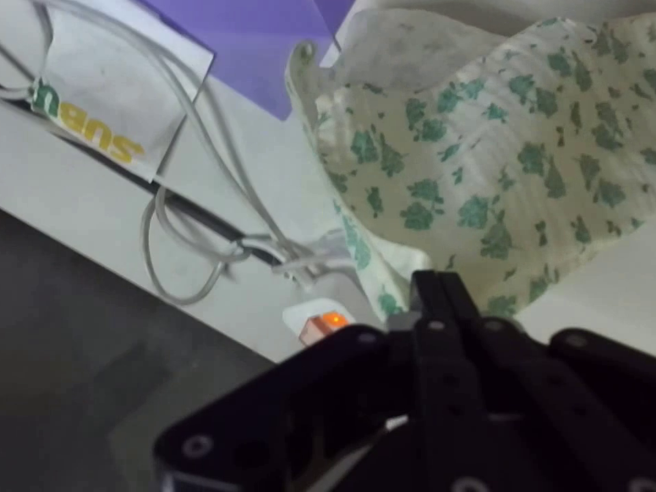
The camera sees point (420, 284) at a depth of 16 centimetres.
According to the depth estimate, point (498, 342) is 12 centimetres from the camera.
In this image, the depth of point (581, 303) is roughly 47 centimetres.
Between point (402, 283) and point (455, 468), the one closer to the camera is point (455, 468).
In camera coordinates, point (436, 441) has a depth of 8 centimetres.
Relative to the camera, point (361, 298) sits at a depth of 49 centimetres.
